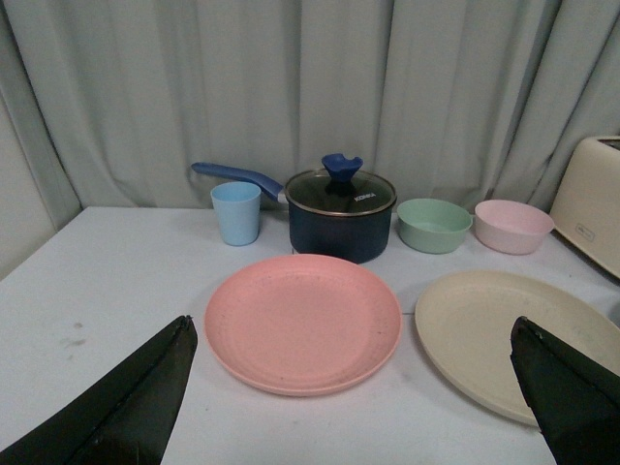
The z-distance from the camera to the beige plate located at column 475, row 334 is 0.44 m.
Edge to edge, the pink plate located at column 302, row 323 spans 0.22 m.
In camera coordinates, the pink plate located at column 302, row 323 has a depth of 0.47 m.
